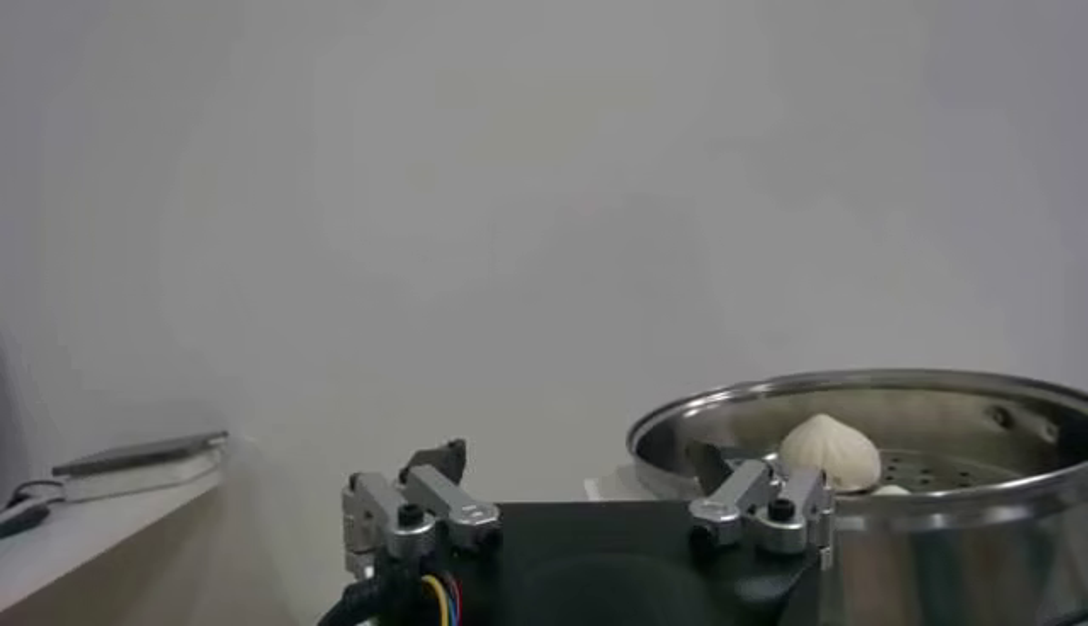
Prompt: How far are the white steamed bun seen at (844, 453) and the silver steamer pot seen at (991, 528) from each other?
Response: The silver steamer pot seen at (991, 528) lies at a distance from the white steamed bun seen at (844, 453) of about 19.0 cm.

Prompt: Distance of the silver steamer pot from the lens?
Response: The silver steamer pot lies at roughly 24.5 cm from the camera.

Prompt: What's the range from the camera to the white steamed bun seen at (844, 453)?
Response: Measured from the camera, the white steamed bun seen at (844, 453) is 43.2 cm away.

